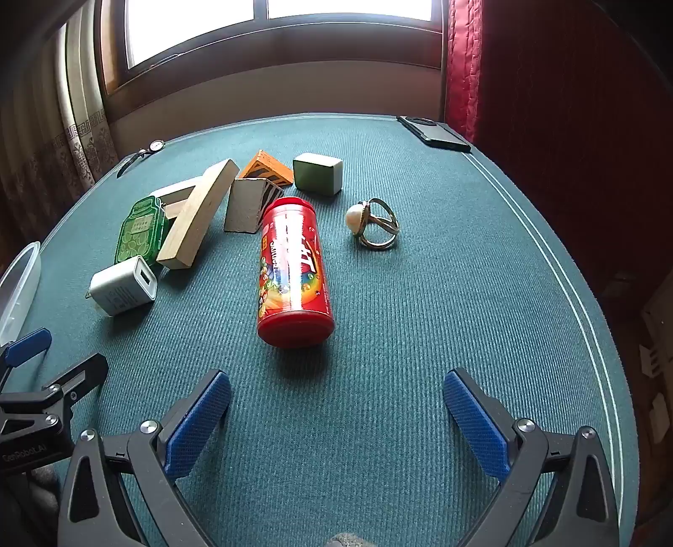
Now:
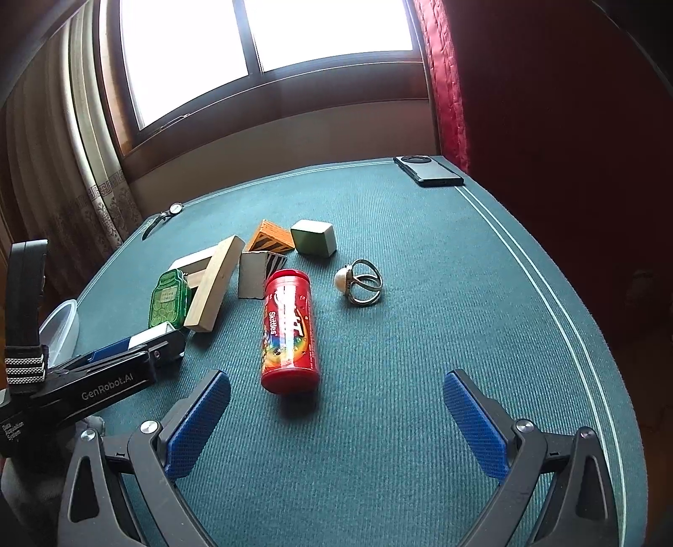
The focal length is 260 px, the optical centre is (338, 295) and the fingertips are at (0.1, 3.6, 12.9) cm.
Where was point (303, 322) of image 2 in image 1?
[314, 256]
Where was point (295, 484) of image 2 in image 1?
[301, 465]
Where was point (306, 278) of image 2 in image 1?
[312, 210]
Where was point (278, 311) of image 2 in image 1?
[279, 243]
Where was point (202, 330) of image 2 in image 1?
[179, 265]
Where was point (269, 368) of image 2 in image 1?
[272, 310]
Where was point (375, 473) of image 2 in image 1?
[401, 449]
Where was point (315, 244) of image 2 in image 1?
[320, 179]
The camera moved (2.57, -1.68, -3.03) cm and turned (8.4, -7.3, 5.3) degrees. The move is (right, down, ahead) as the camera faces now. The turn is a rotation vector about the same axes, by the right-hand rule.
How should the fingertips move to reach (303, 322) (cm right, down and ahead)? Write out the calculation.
In image 1: (314, 256)
Lens distortion: small
Without the rotation = (314, 256) rotated by (-8.4, 7.3, -5.3) degrees = (346, 295)
Shift in x = 346 - 303 = 43 px
Pixels from centre = 346 - 338 = 8 px
Depth = (focal length × move right - pixels from centre × move ahead) / shift = (260 × 2.57 - 8 × (-3.03)) / 43 = (668.2 - (-24.24)) / 43 = 692.44 / 43 = 16.1 cm
Right of the camera = (x - centre x) × depth / focal length = (303 - 338) × 16.1 / 260 = -2.2 cm
Down from the camera = (y - centre y) × depth / focal length = (322 - 295) × 16.1 / 260 = 1.7 cm
From the fingertips = (right, down, depth) - fingertips = (-2.2, 1.7, 16.1) - (0.1, 3.6, 12.9) = (-2.3, -1.9, 3.2) cm
If I closed now, would that point be between the fingertips? no
